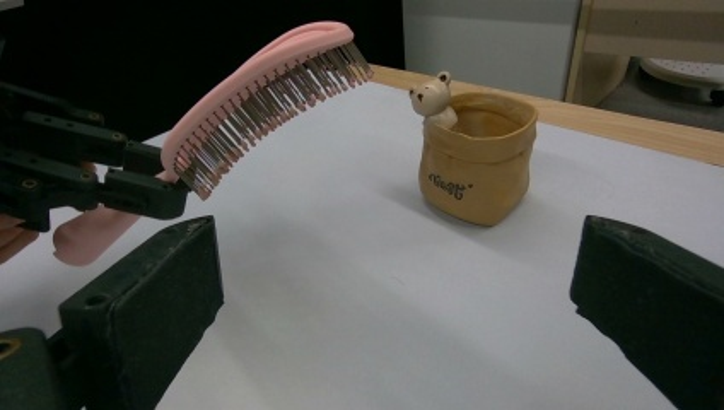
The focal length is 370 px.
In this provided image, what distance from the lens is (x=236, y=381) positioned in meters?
0.216

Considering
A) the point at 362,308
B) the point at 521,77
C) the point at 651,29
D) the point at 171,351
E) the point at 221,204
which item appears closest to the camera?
the point at 171,351

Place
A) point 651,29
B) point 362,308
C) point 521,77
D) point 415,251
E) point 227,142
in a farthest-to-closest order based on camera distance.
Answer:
point 521,77, point 651,29, point 415,251, point 362,308, point 227,142

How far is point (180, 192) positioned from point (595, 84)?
5.544ft

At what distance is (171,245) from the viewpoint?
0.075 m

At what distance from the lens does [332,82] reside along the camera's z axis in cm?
17.9

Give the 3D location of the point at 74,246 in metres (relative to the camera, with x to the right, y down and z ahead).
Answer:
(-0.174, 0.026, 0.223)

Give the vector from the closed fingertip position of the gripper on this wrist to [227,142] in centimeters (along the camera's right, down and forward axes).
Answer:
(-7.6, -3.8, 7.5)

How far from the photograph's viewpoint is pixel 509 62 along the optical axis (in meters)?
1.434

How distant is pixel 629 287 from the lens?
0.255ft

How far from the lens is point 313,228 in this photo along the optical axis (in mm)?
312

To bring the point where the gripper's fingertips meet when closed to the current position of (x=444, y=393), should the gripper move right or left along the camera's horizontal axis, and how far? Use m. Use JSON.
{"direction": "right", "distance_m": 0.035}

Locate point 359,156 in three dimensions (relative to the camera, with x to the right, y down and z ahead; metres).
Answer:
(-0.002, -0.051, 0.392)

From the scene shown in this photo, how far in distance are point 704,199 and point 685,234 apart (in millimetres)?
47

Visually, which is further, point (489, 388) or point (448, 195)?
point (448, 195)

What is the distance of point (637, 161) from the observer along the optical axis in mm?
313

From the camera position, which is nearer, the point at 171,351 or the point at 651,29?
the point at 171,351

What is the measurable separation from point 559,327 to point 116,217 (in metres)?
0.268

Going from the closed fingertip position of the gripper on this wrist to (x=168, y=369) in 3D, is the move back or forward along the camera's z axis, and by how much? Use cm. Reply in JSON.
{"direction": "back", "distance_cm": 4.0}

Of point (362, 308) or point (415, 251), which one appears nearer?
point (362, 308)

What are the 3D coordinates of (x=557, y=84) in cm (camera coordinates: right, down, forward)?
(72.1, -44.1, 135.5)

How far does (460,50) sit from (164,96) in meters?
1.151

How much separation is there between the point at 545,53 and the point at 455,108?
1.277 meters

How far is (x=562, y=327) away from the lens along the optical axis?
21.0 centimetres

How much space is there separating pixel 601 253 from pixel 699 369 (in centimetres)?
2.6

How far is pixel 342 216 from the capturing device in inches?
12.58

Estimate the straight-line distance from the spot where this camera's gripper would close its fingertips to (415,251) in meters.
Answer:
0.166
